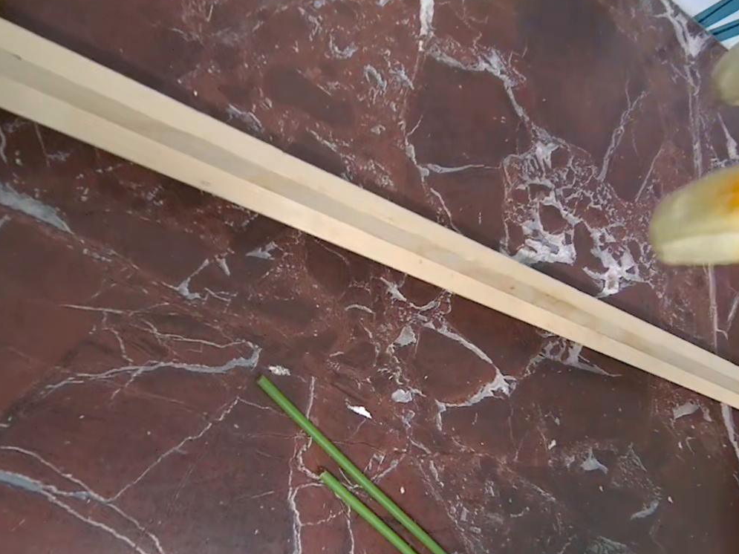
The spot at pixel (x=598, y=386) appears at a camera distance of 35.9 cm.
In this image, the depth of the spot at pixel (x=487, y=419) is roughly 30.4 cm.
In the comparison between the spot at pixel (x=523, y=53) and the spot at pixel (x=12, y=437), the closer to the camera is the spot at pixel (x=12, y=437).
Comparing how far the spot at pixel (x=13, y=99) and the spot at pixel (x=451, y=194) are from the camera, the farther is the spot at pixel (x=451, y=194).
The actual distance between the spot at pixel (x=12, y=437) and the spot at pixel (x=13, y=99) is close to 12.6 cm.
From the viewpoint of this photo, the spot at pixel (x=436, y=187) is 32.1 cm away.
